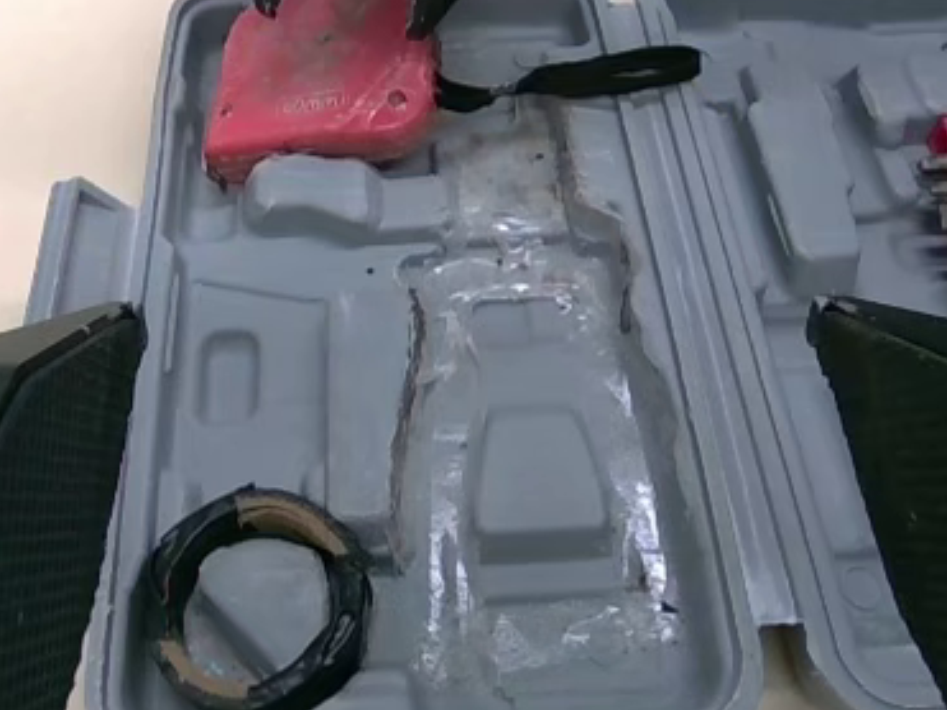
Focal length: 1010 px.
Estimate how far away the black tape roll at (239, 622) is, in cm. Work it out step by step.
Real span: about 4.2 cm
Opposite edges: (174, 688), (339, 523)
Span in the image = sqrt((339 - 174)^2 + (688 - 523)^2) = 233 px
Distance from the camera = focal length * real span / span in the image = 1010 * 4.2 / 233 = 18.2 cm
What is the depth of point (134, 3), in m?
0.317
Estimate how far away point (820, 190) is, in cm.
23.5
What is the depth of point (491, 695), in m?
0.187
